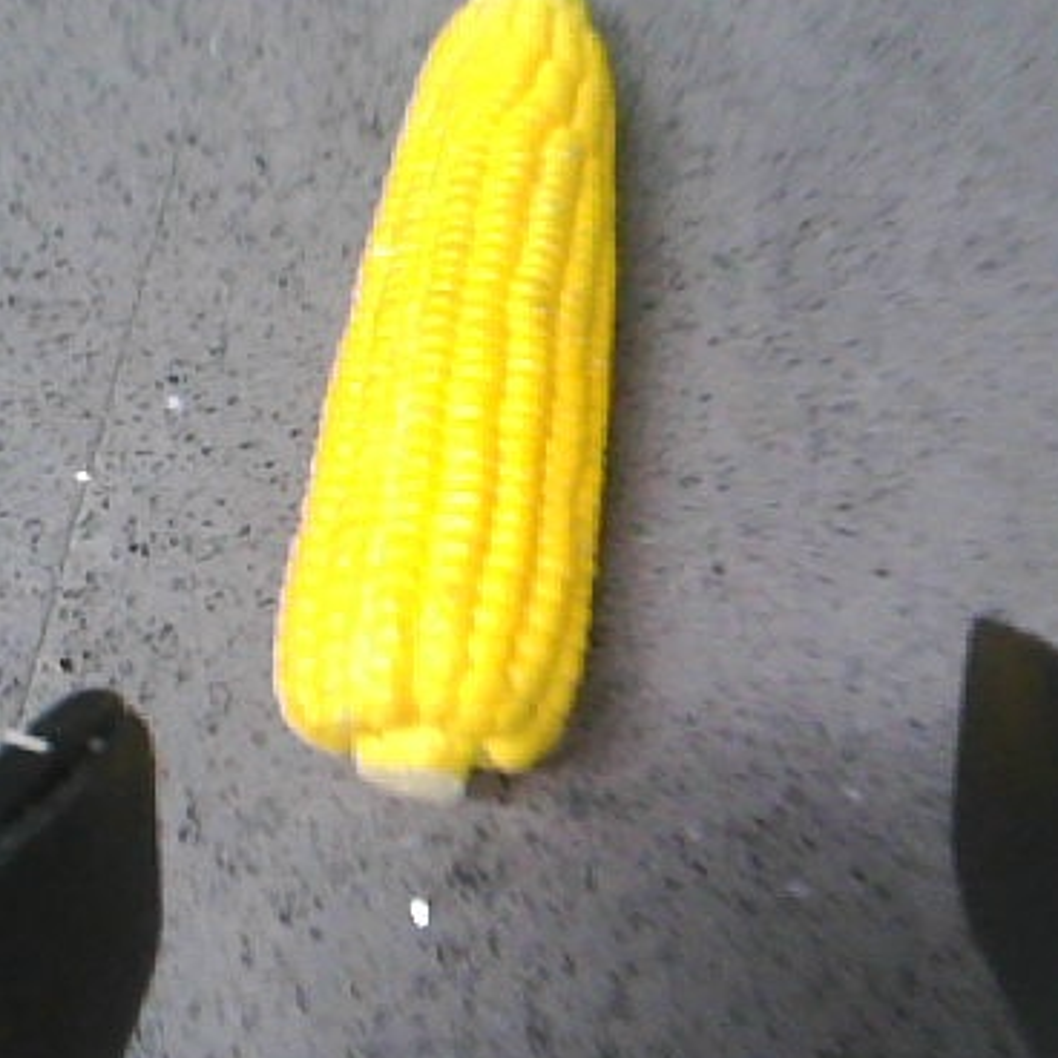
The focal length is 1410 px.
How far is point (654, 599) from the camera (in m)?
0.264
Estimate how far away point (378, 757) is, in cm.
22.1
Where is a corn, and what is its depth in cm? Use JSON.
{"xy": [435, 608], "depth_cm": 21.7}
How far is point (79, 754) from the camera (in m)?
0.100
